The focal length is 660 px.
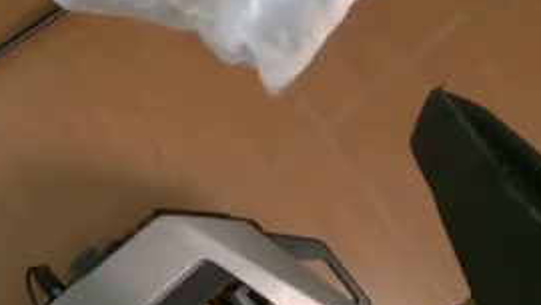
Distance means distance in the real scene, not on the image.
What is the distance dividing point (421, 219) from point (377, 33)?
0.406m

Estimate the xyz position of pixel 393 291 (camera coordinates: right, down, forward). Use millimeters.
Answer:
(236, 279, 1390)

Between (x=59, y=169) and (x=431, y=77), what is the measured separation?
83.1cm

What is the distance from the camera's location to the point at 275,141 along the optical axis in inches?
53.02

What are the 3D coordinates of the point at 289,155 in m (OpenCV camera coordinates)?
(0.031, 0.006, 1.354)

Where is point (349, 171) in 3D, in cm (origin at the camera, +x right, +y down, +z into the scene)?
(15.2, 3.8, 140.0)

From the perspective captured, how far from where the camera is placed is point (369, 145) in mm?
1427

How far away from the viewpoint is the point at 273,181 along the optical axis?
4.368 ft

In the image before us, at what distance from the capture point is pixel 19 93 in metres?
1.160

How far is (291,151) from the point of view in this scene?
135.7 centimetres

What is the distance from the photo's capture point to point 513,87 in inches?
62.66

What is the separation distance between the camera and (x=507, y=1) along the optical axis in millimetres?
1629

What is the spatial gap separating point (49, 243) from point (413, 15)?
0.932 meters

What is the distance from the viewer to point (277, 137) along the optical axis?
4.430 feet

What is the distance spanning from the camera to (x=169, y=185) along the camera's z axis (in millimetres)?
1246

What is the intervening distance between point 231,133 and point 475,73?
59.2cm

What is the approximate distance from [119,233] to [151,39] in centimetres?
39.0
